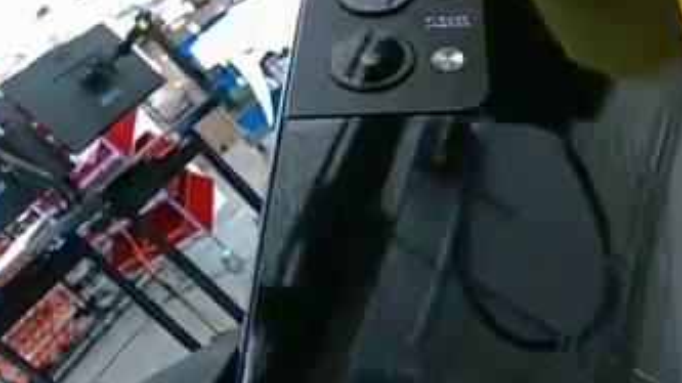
Next: the point at (529, 324) or the point at (29, 269), which is closer to the camera?
=> The point at (529, 324)
Determine whether the point at (375, 285) is positioned at a distance of less than 9.1in from the camera. Return a boolean.
=> True
I'd like the distance from the camera to the point at (525, 84).
=> 4.5in
